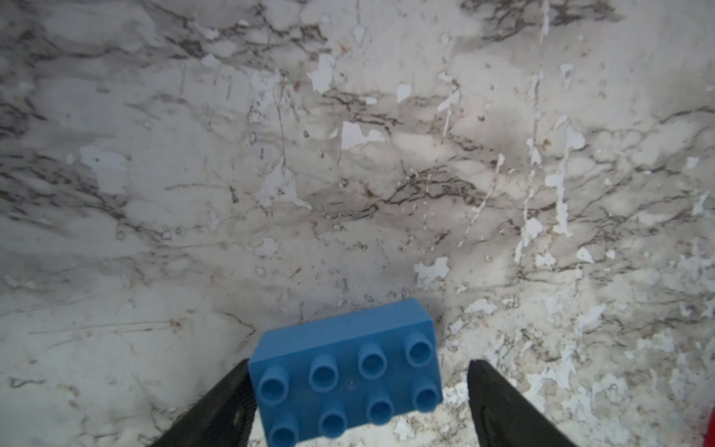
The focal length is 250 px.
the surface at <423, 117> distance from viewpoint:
10.1 cm
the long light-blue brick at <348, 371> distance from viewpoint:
8.1 cm
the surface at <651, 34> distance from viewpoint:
10.8 cm
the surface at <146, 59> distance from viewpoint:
8.8 cm
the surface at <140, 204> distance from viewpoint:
9.3 cm
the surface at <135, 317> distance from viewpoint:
9.6 cm
